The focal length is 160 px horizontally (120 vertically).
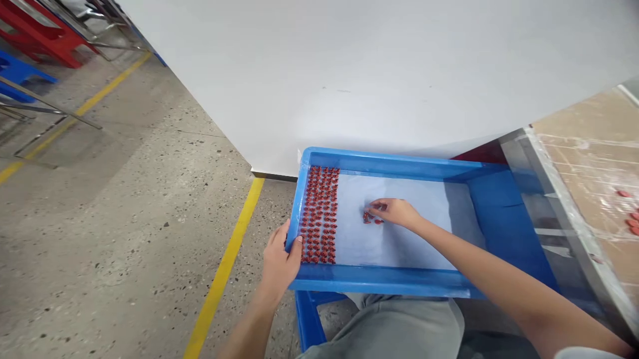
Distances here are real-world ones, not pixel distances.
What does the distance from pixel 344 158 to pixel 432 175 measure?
0.342 meters

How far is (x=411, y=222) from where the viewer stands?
358 millimetres

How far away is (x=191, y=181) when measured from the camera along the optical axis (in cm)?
104.5

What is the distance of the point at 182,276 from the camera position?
88.1 cm

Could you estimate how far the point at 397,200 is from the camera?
15.55 inches

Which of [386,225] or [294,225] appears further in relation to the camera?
[386,225]

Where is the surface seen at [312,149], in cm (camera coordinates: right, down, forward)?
(-0.6, -12.3, 42.6)

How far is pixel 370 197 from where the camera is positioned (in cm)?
50.2

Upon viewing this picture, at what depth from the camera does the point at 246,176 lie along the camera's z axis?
1.049m

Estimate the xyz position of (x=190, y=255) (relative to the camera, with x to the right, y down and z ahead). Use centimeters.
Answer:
(-72.8, 55.8, 91.4)

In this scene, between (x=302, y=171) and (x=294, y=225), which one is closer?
(x=294, y=225)

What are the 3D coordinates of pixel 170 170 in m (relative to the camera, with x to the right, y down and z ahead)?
(-1.007, -0.118, 1.089)

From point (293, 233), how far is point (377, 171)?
37.7 centimetres

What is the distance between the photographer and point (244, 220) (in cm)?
95.3

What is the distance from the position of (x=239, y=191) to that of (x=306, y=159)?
2.567 ft

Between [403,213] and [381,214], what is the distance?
0.057 meters

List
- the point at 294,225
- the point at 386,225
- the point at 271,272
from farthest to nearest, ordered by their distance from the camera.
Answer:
the point at 386,225
the point at 294,225
the point at 271,272

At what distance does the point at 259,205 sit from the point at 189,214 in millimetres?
453

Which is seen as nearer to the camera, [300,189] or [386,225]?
[300,189]

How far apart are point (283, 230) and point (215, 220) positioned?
33.37 inches

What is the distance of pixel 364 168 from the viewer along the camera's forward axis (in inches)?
20.20

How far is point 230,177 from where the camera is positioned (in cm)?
104.9

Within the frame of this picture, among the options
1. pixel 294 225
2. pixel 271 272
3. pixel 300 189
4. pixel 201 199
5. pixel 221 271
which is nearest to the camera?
pixel 271 272
